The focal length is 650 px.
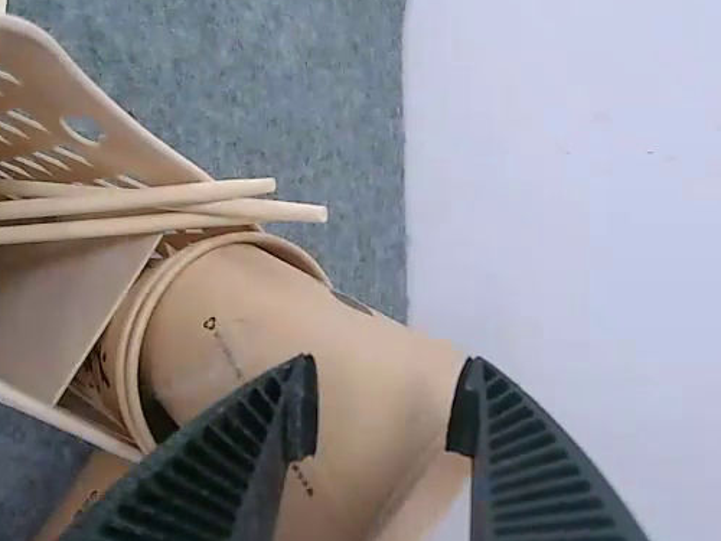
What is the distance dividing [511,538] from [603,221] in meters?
0.36

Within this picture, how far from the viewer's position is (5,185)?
8.73 inches

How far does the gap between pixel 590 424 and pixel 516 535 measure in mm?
358

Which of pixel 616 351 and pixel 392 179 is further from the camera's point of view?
pixel 392 179

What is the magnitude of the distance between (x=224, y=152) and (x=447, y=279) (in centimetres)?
19.5

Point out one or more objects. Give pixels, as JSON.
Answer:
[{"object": "paper cup", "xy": [280, 355]}]

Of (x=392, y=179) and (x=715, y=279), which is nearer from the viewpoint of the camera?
(x=715, y=279)

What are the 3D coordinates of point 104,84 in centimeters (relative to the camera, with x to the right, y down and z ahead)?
(-12.7, -9.2, 32.7)

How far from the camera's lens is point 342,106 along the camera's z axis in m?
0.46

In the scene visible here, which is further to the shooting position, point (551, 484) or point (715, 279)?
point (715, 279)

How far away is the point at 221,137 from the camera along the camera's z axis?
14.96 inches

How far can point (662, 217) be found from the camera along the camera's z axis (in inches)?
15.16

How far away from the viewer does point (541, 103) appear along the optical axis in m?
0.44

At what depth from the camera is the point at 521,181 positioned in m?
0.45

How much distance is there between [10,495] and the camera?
11.80 inches

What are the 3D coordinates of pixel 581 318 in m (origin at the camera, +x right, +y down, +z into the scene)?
(0.144, 0.031, 0.419)

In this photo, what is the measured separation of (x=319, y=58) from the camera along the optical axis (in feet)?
1.44

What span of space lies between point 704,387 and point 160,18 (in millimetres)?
363
